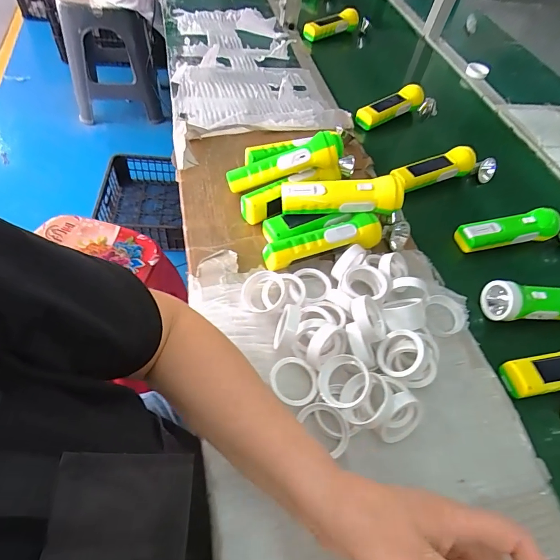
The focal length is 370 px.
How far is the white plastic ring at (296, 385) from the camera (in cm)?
39.9
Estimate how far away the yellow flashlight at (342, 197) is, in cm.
49.7
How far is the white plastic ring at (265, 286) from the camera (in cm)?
43.9
